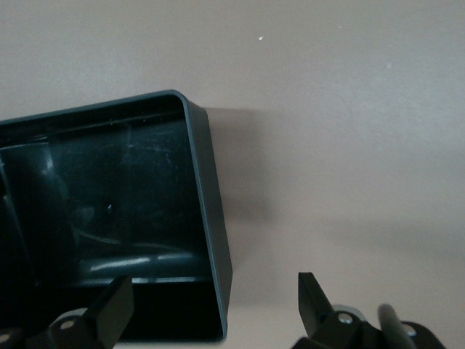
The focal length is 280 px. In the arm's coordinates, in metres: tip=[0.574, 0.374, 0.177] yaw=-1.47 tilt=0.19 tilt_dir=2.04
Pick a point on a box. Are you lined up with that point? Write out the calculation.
Box: pixel (110, 189)
Spot straight below the gripper: (250, 198)
Error right in the image ≈ -0.176 m
Error up in the image ≈ 0.009 m
Image right, in the arm's axes = (cos(yaw), sin(yaw)) = (cos(-1.47), sin(-1.47)) = (0.101, -0.995)
Image up, in the arm's axes = (-sin(yaw), cos(yaw)) = (0.995, 0.101)
Move = error right × image right + error up × image up = -0.176 × (0.101, -0.995) + 0.009 × (0.995, 0.101) = (-0.009, 0.176) m
New position = tip + move = (0.574, 0.374) + (-0.009, 0.176) = (0.565, 0.550) m
Length of the move = √((-0.009)² + 0.176²) = 0.176 m
Lined up (within 0.02 m)? 0.176 ≥ 0.02, so no
